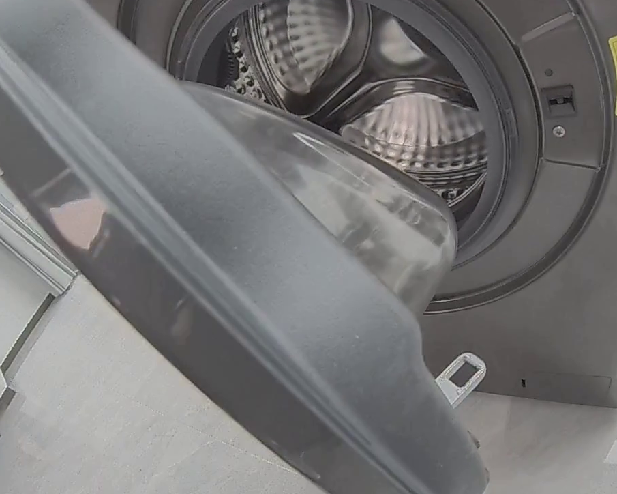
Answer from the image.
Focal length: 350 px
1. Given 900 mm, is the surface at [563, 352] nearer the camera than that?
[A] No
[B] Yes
B
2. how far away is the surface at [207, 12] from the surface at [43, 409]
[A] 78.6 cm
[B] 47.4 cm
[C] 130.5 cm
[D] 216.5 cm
D
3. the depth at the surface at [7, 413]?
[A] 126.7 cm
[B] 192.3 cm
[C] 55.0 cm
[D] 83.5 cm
B
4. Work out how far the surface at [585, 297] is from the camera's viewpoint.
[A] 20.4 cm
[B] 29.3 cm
B
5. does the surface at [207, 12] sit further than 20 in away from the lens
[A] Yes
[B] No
B
